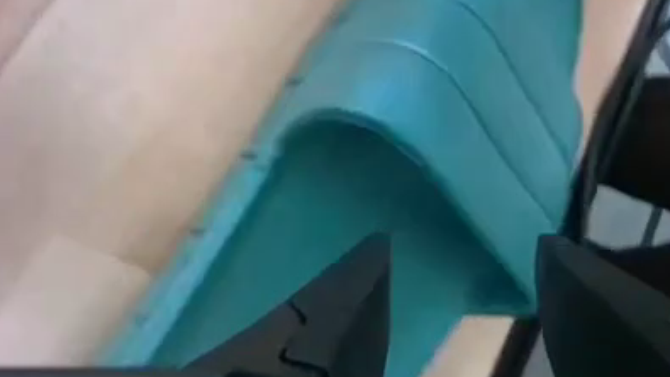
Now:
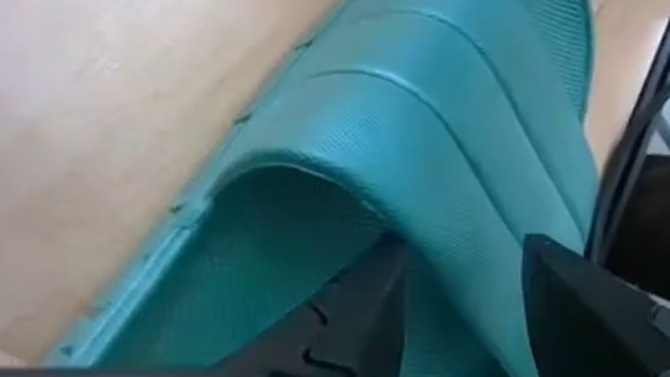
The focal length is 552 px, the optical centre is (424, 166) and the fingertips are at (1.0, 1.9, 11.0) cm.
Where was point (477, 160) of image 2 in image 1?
[481, 115]
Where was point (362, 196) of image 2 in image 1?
[396, 142]
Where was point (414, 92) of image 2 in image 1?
[431, 60]
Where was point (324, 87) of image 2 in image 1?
[360, 55]
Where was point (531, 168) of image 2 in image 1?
[525, 118]
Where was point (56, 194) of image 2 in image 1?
[159, 144]
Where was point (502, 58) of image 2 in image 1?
[502, 29]
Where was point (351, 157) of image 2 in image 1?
[387, 112]
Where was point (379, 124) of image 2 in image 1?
[406, 87]
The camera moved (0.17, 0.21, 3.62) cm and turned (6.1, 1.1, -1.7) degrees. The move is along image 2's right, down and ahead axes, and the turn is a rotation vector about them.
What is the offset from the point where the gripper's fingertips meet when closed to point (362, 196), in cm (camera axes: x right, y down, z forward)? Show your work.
Match in image 1: (396, 142)
Lens distortion: small
Without the rotation = (396, 142) rotated by (-6.1, -1.1, 1.7) degrees = (385, 200)
Disparity in x = 385 - 362 = 23 px
Pixels from centre = 385 - 424 = -39 px
Depth = (focal length × move right - pixels from centre × move ahead) / disparity = (552 × 0.17 - (-39) × 3.62) / 23 = (93.84 - (-141.18)) / 23 = 235.02 / 23 = 10.2 cm
Right of the camera = (x - centre x) × depth / focal length = (362 - 424) × 10.2 / 552 = -1.1 cm
Down from the camera = (y - centre y) × depth / focal length = (196 - 166) × 10.2 / 552 = 0.6 cm
From the fingertips = (right, down, depth) - fingertips = (-1.1, 0.6, 10.2) - (1.0, 1.9, 11.0) = (-2.1, -1.3, -0.8) cm
Is that point where the fingertips would close? maybe
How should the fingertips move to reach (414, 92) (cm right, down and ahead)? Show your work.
Match in image 1: (431, 60)
Lens distortion: small
Without the rotation = (431, 60) rotated by (-6.1, -1.1, 1.7) degrees = (423, 120)
Disparity in y = 120 - 92 = 28 px
Pixels from centre = 120 - 166 = -46 px
Depth = (focal length × move down - pixels from centre × move ahead) / disparity = (552 × 0.21 - (-46) × 3.62) / 28 = (115.92 - (-166.52)) / 28 = 282.44 / 28 = 10.1 cm
Right of the camera = (x - centre x) × depth / focal length = (414 - 424) × 10.1 / 552 = -0.2 cm
Down from the camera = (y - centre y) × depth / focal length = (92 - 166) × 10.1 / 552 = -1.4 cm
From the fingertips = (right, down, depth) - fingertips = (-0.2, -1.4, 10.1) - (1.0, 1.9, 11.0) = (-1.2, -3.3, -0.9) cm
Is that point where the fingertips would close? no
